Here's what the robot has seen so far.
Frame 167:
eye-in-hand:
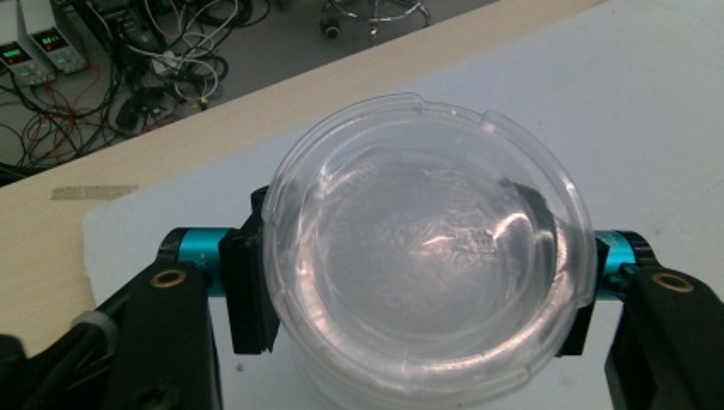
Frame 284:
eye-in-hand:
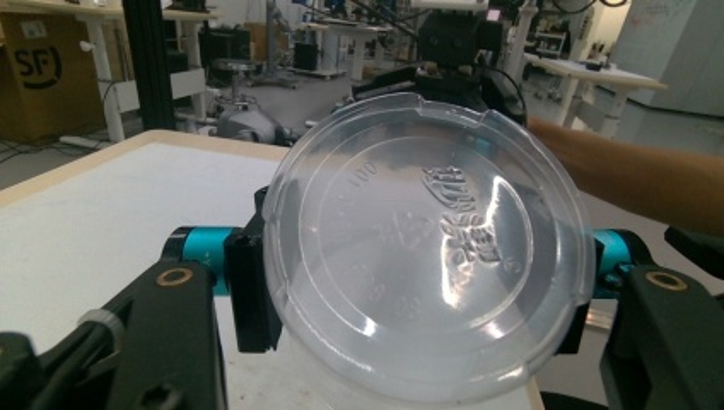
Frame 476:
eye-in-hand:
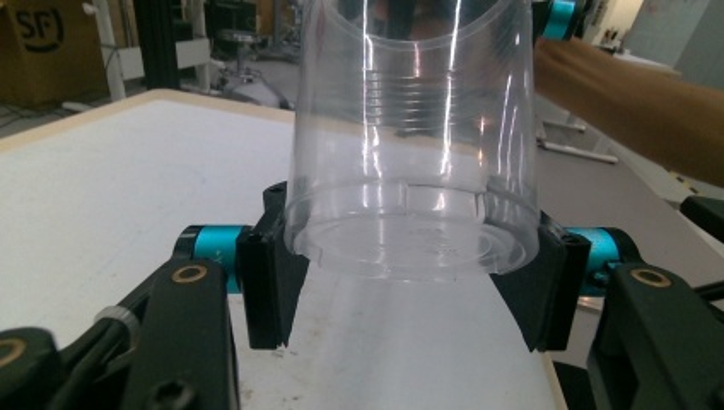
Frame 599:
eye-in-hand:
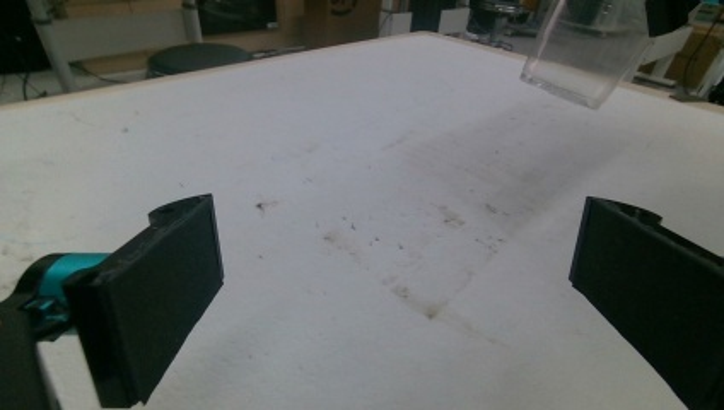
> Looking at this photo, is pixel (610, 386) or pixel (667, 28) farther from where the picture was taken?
pixel (667, 28)
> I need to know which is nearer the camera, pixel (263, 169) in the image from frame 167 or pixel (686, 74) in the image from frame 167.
pixel (263, 169) in the image from frame 167
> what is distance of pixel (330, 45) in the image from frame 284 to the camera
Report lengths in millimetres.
approximately 4352 mm
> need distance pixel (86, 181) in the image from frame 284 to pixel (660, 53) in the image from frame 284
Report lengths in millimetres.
approximately 5638 mm
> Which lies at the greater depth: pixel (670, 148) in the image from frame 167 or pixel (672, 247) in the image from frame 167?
pixel (670, 148) in the image from frame 167
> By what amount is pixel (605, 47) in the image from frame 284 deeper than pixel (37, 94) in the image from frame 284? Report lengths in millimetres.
approximately 2614 mm
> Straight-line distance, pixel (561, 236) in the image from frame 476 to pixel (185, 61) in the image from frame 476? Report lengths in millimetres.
approximately 2672 mm
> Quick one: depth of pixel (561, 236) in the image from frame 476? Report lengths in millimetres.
approximately 81 mm
